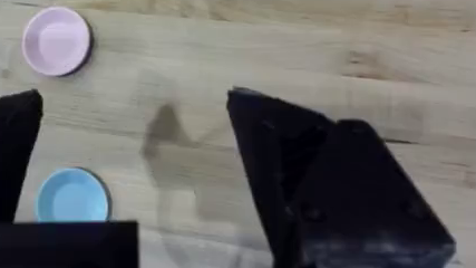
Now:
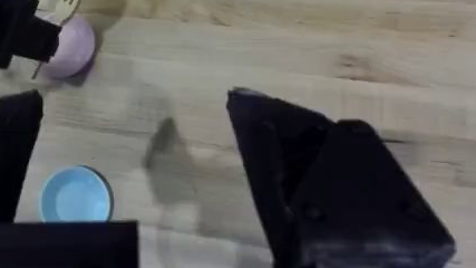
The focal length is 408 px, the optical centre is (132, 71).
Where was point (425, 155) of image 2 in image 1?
[433, 156]
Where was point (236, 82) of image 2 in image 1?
[237, 80]
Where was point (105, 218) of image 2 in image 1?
[104, 218]
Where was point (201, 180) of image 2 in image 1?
[201, 182]
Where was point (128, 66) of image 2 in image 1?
[125, 64]
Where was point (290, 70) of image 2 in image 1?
[293, 68]
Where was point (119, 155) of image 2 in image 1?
[117, 156]
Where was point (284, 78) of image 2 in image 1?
[288, 76]
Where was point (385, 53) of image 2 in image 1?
[393, 49]
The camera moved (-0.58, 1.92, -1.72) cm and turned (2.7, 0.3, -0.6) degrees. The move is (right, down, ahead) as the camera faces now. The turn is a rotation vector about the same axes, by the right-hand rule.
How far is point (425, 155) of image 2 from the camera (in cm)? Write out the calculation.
In image 1: (433, 156)
Lens distortion: small
Corrected for the turn = (433, 156) rotated by (-2.7, -0.3, 0.6) degrees = (432, 179)
Parallax in y = 179 − 155 = 24 px
Pixels from centre = 179 − 71 = 108 px
Depth = (focal length × move down − pixels from centre × move ahead) / parallax = (408 × 1.92 − 108 × (-1.72)) / 24 = (783.36 − (-185.76)) / 24 = 969.12 / 24 = 40.4 cm
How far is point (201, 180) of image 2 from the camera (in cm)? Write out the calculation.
In image 1: (201, 182)
Lens distortion: small
Corrected for the turn = (201, 182) rotated by (-2.7, -0.3, 0.6) degrees = (198, 204)
Parallax in y = 204 − 180 = 24 px
Pixels from centre = 204 − 71 = 133 px
Depth = (focal length × move down − pixels from centre × move ahead) / parallax = (408 × 1.92 − 133 × (-1.72)) / 24 = (783.36 − (-228.76)) / 24 = 1012.12 / 24 = 42.2 cm
